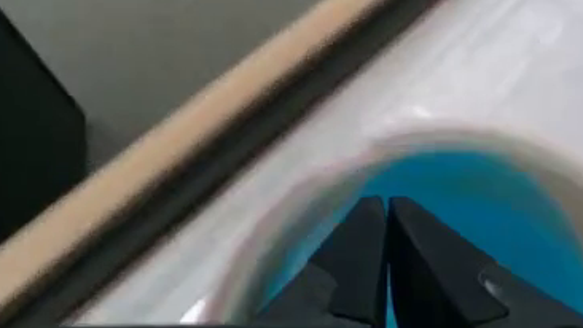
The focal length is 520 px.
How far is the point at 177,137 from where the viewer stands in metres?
0.246

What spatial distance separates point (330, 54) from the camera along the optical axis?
10.86 inches

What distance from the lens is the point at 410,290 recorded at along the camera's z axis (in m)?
0.083

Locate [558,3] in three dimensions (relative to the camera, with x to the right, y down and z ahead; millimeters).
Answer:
(158, -95, 287)

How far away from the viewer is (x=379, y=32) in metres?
0.278

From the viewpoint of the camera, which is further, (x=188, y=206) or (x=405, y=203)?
(x=188, y=206)

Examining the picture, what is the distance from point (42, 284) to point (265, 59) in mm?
142

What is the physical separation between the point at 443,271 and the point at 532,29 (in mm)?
259

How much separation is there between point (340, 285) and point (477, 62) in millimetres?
239

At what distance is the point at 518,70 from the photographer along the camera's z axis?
0.899 feet

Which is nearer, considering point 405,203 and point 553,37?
point 405,203

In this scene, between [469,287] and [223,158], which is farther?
[223,158]

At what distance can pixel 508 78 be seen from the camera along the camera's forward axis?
0.273m

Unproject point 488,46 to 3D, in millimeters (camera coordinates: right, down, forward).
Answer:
(111, -66, 278)

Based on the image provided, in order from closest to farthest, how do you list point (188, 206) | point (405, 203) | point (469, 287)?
point (469, 287) < point (405, 203) < point (188, 206)

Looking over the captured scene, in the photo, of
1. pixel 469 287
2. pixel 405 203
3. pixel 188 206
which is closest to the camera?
pixel 469 287

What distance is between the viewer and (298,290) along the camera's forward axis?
0.068m

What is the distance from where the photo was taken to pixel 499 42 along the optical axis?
27.9 centimetres

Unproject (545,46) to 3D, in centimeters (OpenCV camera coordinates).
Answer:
(14.5, -6.7, 27.9)

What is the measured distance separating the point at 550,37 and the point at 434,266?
0.854 ft

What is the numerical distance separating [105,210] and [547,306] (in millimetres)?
204

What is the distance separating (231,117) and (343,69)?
0.219ft

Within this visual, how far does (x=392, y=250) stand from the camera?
0.093 meters
